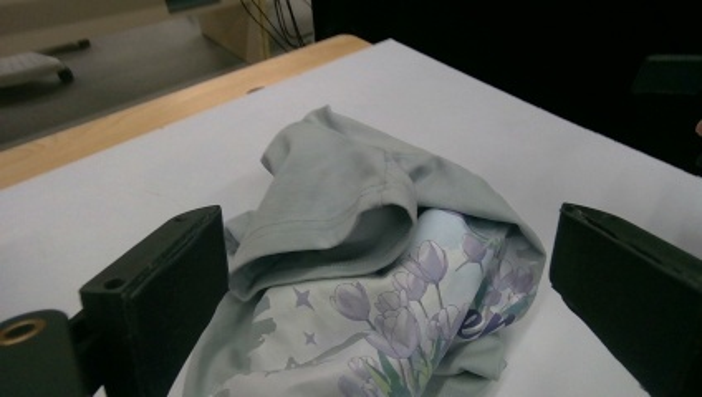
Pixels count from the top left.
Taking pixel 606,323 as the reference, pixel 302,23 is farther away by 174.3 cm.
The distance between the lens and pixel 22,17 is 107.7 cm.
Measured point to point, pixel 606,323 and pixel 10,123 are 181.6 cm apart.
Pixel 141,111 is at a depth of 45.6 cm.
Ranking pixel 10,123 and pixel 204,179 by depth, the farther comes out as pixel 10,123.
